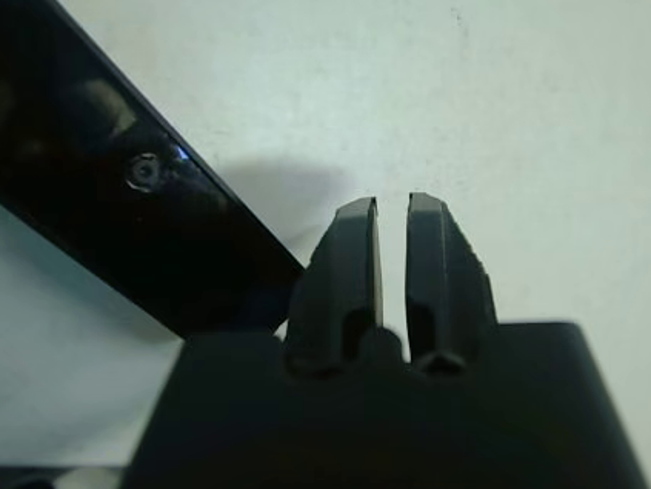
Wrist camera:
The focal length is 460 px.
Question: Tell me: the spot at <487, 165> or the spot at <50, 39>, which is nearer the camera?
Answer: spot at <50, 39>

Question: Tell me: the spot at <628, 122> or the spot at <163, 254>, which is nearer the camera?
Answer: spot at <163, 254>

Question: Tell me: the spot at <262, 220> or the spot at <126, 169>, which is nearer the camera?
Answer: spot at <126, 169>

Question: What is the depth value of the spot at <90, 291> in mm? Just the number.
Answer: 103

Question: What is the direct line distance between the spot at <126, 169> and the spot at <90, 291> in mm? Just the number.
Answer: 29

